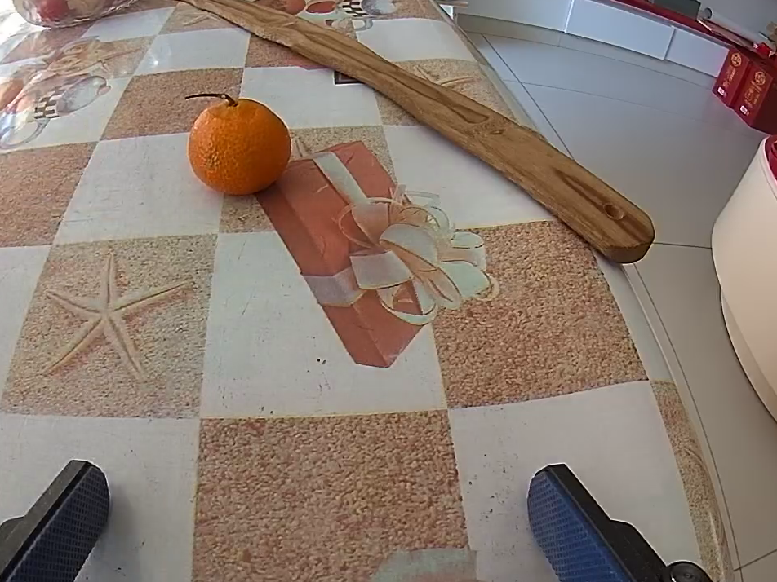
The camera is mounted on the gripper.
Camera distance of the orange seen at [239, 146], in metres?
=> 0.156 metres
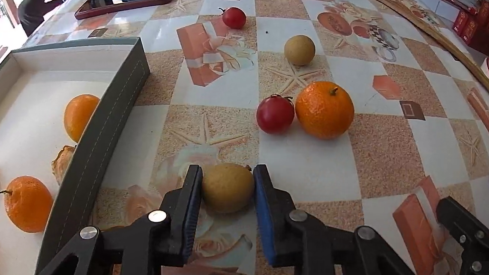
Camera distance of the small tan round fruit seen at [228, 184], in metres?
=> 0.103 metres
